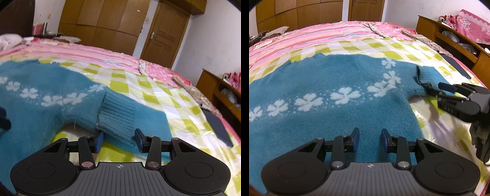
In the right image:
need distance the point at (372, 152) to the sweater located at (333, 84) 15.8 cm
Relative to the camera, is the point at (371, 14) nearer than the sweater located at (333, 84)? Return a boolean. False
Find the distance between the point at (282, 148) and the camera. 12.5 cm
